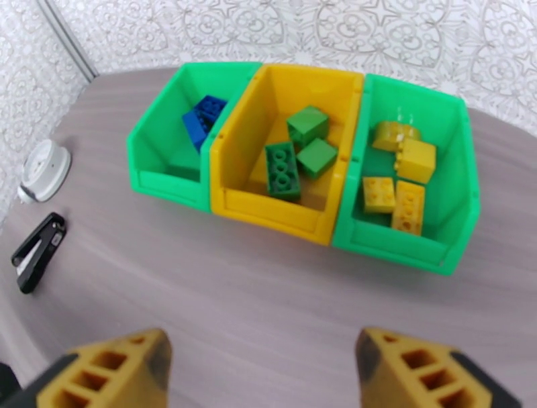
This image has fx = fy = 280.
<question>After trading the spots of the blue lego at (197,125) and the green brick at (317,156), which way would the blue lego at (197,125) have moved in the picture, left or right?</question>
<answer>Right.</answer>
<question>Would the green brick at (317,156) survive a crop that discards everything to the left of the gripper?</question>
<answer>Yes.</answer>
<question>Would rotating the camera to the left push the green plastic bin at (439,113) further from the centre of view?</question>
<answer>Yes.</answer>
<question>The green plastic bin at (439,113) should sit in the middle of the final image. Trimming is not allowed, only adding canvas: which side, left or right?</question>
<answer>Right.</answer>
